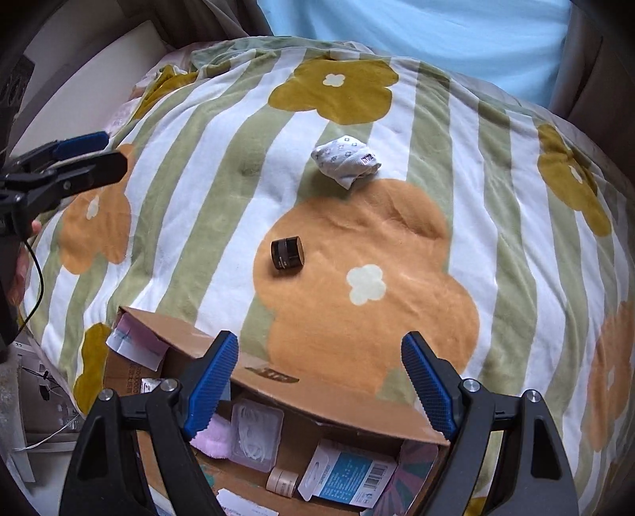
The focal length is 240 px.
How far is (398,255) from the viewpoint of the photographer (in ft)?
0.886

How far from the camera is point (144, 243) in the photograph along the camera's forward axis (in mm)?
317

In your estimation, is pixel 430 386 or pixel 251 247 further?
pixel 251 247

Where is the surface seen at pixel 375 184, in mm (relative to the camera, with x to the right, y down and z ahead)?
(75, -102, 302)

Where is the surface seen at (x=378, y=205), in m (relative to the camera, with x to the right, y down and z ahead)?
(0.075, -0.071, 0.295)

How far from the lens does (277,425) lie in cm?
21.4

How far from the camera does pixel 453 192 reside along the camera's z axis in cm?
28.7

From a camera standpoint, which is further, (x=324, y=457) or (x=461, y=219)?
(x=461, y=219)

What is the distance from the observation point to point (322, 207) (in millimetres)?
307

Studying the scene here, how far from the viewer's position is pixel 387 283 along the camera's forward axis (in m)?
0.257

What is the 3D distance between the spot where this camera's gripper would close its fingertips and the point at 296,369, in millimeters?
130

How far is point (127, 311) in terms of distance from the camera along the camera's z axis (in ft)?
0.589

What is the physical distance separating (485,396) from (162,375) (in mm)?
325

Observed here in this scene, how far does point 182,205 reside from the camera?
13.15 inches

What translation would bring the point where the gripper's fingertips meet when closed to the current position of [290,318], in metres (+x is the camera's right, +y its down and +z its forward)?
(-0.031, 0.024, 0.128)

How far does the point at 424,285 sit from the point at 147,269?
0.380 m

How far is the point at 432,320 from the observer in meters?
0.232

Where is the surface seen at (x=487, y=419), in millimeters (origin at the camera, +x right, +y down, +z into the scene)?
(54, 50, 51)

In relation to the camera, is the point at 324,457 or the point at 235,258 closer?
the point at 324,457

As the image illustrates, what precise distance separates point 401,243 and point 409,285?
53mm

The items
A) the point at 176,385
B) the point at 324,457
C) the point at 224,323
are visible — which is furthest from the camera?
the point at 224,323

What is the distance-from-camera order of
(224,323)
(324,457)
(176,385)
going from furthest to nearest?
1. (224,323)
2. (324,457)
3. (176,385)

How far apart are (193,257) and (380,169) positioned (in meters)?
0.281

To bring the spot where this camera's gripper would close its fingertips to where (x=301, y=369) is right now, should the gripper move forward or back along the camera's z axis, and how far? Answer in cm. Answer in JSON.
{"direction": "forward", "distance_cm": 10.4}

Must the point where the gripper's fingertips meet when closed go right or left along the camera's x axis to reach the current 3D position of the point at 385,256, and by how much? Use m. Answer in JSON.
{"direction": "right", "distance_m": 0.076}

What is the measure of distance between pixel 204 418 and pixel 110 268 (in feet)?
1.353

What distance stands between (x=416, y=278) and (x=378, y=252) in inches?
2.09
